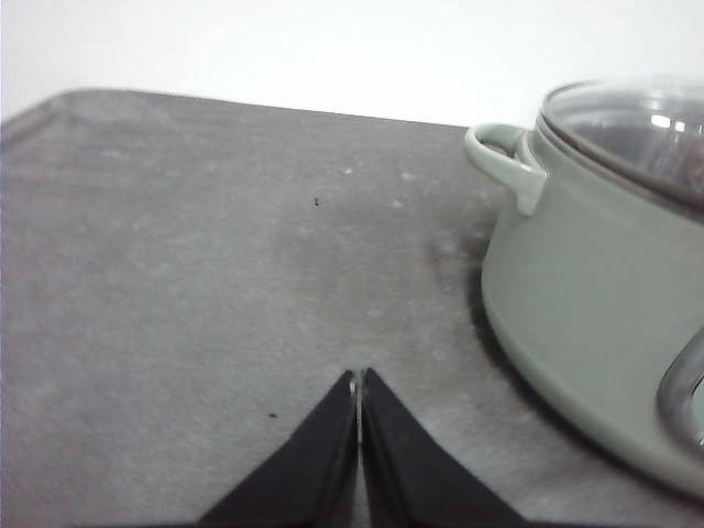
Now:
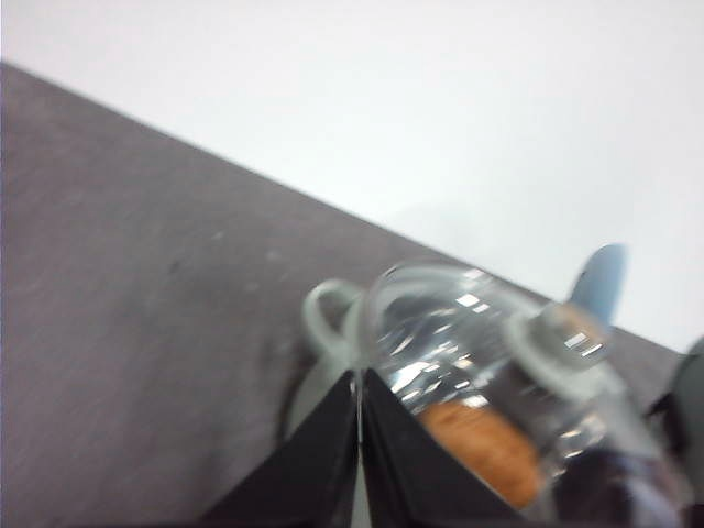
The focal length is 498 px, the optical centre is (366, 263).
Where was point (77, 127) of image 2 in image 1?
[195, 118]
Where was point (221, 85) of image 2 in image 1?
[309, 35]
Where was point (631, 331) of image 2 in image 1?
out of view
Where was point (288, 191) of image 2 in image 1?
[403, 124]
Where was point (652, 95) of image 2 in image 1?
out of view
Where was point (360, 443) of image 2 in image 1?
on the gripper
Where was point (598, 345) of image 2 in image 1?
out of view
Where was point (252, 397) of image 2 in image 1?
[434, 292]
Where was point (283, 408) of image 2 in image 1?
[471, 297]
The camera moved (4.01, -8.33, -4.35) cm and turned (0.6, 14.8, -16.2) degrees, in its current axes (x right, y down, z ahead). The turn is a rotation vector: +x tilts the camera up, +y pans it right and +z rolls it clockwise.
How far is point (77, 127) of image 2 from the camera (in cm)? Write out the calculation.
Same point in image 1: (195, 118)
Lens distortion: small
Without the rotation = (195, 118) rotated by (-0.6, -14.8, 16.2) degrees = (92, 40)
Shift in y = 40 - 127 = -87 px
Pixels from centre = 40 - 263 = -223 px
Depth = (focal length × move down - pixels from centre × move ahead) / shift = (498 × (-8.33) - (-223) × (-4.35)) / (-87) = (-4148.34 - 970.05) / (-87) = -5118.39 / (-87) = 58.8 cm
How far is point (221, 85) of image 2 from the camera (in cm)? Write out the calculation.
Same point in image 1: (309, 35)
Lens distortion: small
Without the rotation = (309, 35) rotated by (-0.6, -14.8, 16.2) degrees = (245, 5)
Shift in y = 5 - 85 = -80 px
Pixels from centre = 5 - 263 = -258 px
Depth = (focal length × move down - pixels from centre × move ahead) / shift = (498 × (-8.33) - (-258) × (-4.35)) / (-80) = (-4148.34 - 1122.3) / (-80) = -5270.64 / (-80) = 65.9 cm
